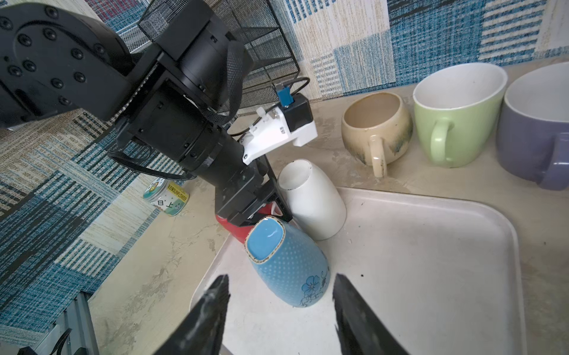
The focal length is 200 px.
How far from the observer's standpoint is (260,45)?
57.7 centimetres

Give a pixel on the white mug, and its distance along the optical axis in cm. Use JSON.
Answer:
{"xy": [311, 199], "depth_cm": 26.6}

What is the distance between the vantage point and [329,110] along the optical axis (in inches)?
20.67

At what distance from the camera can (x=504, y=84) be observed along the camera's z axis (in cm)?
20.1

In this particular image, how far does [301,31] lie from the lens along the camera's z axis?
1.659 ft

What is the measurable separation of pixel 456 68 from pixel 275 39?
0.433 meters

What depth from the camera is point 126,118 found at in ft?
0.577

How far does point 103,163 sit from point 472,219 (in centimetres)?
83.8

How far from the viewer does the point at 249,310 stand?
29.2 cm

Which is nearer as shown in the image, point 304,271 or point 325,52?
point 304,271

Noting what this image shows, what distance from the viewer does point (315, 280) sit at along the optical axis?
23.9cm

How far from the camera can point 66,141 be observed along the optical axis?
534 millimetres

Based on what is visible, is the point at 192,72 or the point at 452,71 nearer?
the point at 192,72

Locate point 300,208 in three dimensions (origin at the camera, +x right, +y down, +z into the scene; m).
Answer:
(0.026, 0.042, 0.272)

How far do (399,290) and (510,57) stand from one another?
0.448 m

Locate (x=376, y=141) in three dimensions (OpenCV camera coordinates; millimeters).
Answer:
(130, -44, 272)

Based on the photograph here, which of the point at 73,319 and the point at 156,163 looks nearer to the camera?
the point at 73,319

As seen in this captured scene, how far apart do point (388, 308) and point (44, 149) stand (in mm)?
801

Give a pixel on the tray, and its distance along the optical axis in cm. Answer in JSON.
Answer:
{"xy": [431, 261], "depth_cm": 22.5}

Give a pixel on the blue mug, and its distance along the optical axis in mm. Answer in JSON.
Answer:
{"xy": [286, 264], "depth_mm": 220}
